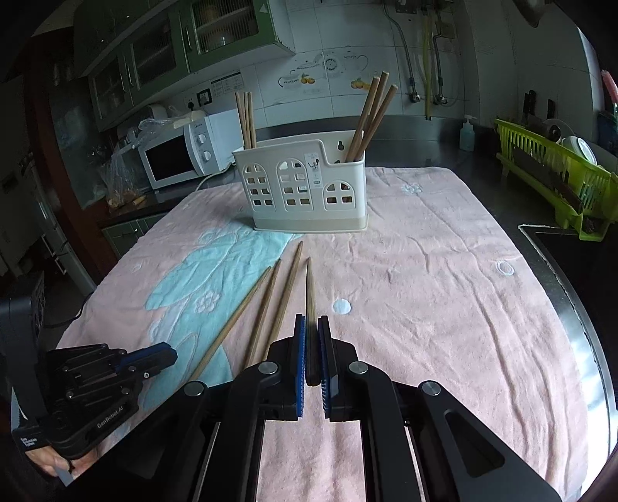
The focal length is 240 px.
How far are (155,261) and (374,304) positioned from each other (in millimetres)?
400

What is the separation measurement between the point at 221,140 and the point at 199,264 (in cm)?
71.0

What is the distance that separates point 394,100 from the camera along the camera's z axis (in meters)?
0.860

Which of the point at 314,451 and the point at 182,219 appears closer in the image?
the point at 314,451

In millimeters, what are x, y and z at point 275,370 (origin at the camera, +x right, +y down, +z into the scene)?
(-12, 37, 77)

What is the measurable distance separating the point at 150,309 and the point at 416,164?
2.483 feet

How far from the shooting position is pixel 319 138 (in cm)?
33.0

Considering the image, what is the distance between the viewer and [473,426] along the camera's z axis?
0.044 meters

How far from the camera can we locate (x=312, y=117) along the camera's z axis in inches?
38.77

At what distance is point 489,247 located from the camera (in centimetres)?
27.3

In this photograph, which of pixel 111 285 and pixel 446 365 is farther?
pixel 111 285

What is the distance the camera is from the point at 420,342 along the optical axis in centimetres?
19.8

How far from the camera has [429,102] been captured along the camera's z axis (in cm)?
81.0

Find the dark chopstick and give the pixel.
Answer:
(309, 293)

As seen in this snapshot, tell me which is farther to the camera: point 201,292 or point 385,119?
point 385,119

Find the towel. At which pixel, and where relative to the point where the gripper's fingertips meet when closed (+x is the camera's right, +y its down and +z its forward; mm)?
(443, 301), offset (147, 6, 98)

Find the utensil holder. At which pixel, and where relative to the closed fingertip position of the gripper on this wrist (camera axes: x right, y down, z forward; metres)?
[304, 185], offset (-0.006, -0.146, 0.196)

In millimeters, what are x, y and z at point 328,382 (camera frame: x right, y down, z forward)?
(7, 41, 75)

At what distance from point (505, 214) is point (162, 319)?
645 millimetres

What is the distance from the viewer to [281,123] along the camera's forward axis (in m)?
1.023
